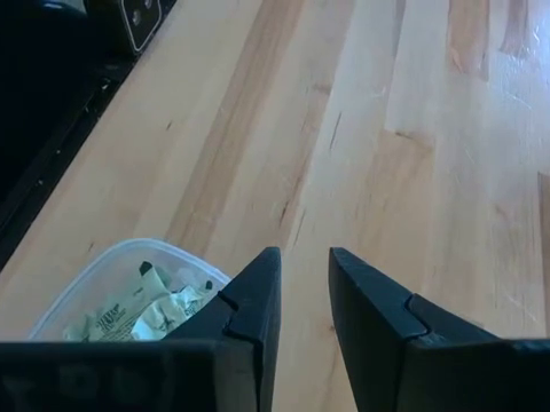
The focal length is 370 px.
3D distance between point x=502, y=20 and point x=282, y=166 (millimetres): 299
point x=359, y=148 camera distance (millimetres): 272
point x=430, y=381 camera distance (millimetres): 56
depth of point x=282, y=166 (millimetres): 254
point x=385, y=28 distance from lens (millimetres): 332
